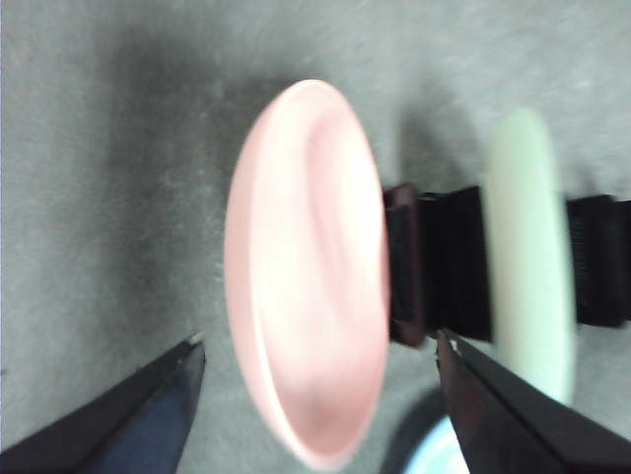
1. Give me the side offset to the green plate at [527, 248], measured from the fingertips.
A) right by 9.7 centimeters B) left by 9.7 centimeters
A
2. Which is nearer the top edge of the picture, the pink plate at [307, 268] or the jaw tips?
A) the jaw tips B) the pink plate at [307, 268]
B
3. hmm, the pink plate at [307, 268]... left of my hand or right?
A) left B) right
A
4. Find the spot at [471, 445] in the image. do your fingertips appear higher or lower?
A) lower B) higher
B
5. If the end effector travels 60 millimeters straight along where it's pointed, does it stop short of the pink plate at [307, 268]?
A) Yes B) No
A
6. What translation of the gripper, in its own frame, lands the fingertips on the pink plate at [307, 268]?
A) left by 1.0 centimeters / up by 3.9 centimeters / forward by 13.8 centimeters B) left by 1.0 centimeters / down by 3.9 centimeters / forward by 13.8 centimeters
B
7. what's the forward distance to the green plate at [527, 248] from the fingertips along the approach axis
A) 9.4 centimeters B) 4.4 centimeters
A
